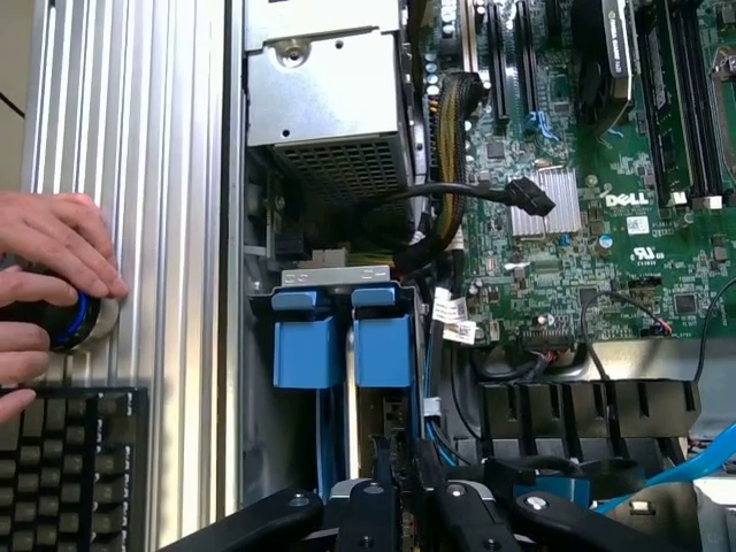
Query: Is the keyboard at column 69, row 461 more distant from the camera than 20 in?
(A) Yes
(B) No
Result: (B)
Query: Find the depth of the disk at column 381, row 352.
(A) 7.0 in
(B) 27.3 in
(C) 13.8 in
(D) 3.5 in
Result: (A)
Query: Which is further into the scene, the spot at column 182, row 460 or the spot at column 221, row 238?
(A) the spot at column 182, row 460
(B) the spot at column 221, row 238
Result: (A)
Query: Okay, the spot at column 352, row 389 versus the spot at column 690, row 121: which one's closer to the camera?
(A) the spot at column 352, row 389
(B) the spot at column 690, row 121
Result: (A)
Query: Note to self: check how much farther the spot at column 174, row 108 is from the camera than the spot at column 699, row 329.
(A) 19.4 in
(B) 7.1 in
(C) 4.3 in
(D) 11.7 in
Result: (C)
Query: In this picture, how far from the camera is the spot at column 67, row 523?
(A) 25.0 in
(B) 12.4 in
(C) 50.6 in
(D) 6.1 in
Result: (B)
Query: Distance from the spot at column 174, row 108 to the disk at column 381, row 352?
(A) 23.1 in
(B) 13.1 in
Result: (B)
